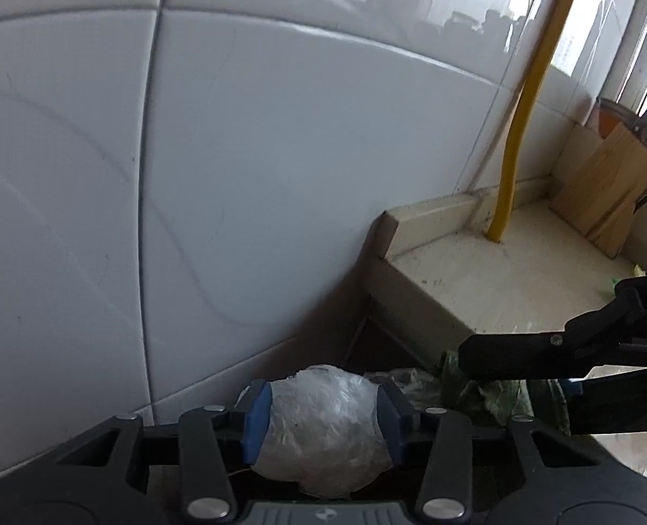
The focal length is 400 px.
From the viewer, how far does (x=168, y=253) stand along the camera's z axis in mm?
192

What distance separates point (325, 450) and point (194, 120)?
140 millimetres

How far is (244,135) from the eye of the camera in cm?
18.4

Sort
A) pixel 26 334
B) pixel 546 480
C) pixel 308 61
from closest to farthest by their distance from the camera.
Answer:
pixel 546 480, pixel 26 334, pixel 308 61

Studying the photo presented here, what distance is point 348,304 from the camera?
0.370m

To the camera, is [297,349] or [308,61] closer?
[308,61]

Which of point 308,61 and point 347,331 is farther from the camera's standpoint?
point 347,331

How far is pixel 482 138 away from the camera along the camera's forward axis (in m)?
0.374

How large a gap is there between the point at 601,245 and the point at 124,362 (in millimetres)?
701

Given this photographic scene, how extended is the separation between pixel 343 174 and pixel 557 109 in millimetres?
459

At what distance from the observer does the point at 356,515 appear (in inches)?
2.28

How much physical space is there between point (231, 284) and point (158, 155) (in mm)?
105

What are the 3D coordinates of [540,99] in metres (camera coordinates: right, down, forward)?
(0.276, -0.214, 0.429)

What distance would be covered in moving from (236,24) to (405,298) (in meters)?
0.251

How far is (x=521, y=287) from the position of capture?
0.370 m

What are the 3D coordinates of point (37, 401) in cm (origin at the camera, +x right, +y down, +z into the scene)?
(-15.9, 7.4, 17.1)

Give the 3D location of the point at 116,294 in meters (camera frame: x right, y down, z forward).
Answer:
(-0.103, 0.015, 0.181)

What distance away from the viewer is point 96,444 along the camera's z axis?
7.4 cm

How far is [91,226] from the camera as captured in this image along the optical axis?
150 millimetres

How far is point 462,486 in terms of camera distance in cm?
6.3

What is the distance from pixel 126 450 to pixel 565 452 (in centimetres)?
9.7

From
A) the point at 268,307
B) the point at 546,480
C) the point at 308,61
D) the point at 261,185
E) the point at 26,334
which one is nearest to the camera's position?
the point at 546,480

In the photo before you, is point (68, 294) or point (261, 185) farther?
point (261, 185)
